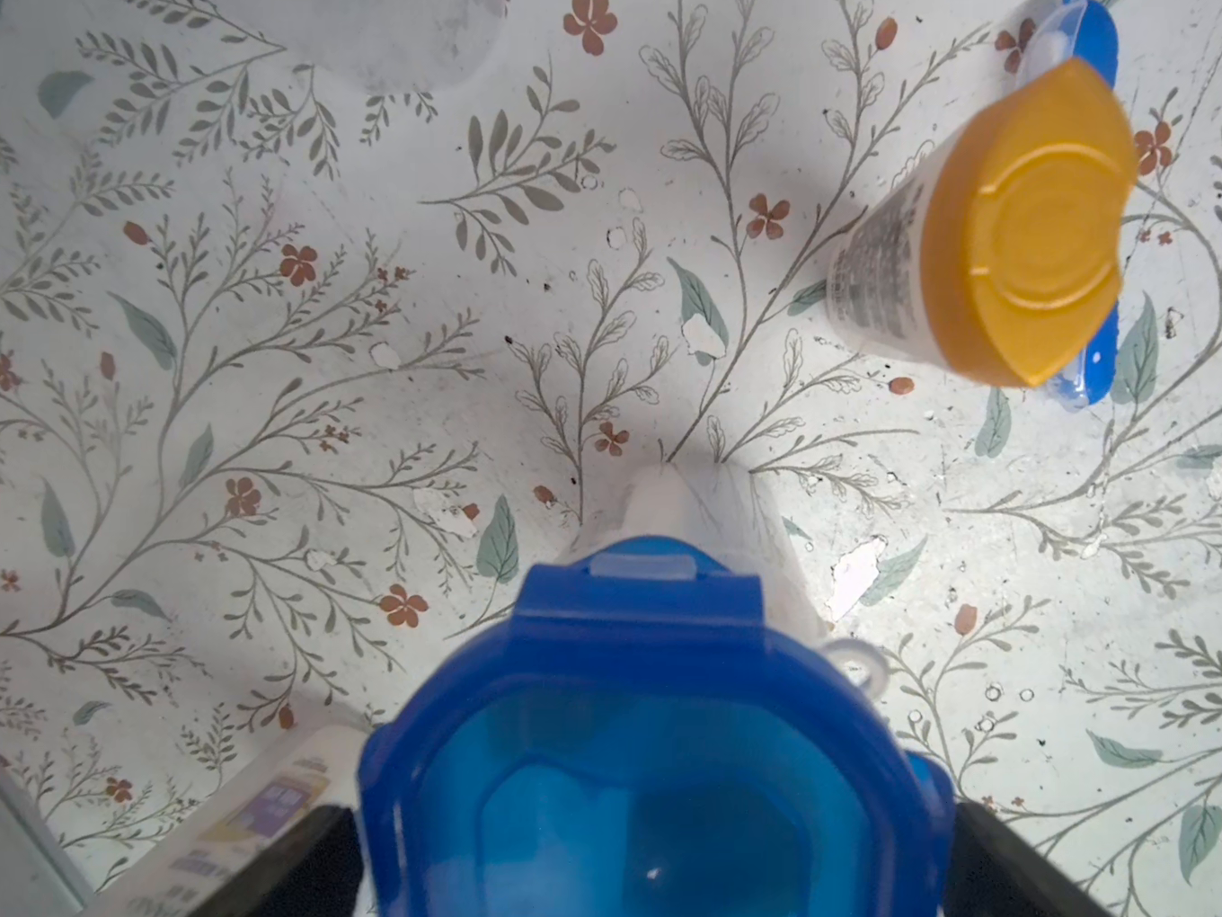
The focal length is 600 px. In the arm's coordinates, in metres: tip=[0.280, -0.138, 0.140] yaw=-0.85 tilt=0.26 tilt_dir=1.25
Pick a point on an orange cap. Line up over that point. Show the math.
Orange cap: at (1038, 176)
Spot straight below the gripper: (664, 837)
Error right in the picture ≈ 0.053 m
Error up in the picture ≈ 0.094 m
Picture right, in the arm's axes = (cos(yaw), sin(yaw)) = (cos(-0.85), sin(-0.85)) = (0.660, -0.751)
Picture up, in the arm's axes = (-sin(yaw), cos(yaw)) = (0.751, 0.660)
Move = error right × picture right + error up × picture up = 0.053 × (0.660, -0.751) + 0.094 × (0.751, 0.660) = (0.106, 0.022) m
Target = tip + move = (0.280, -0.138) + (0.106, 0.022) = (0.386, -0.116) m
Length of the move = √(0.106² + 0.022²) = 0.108 m
Lined up before the move (within 0.02 m)? 0.108 ≥ 0.02, so no
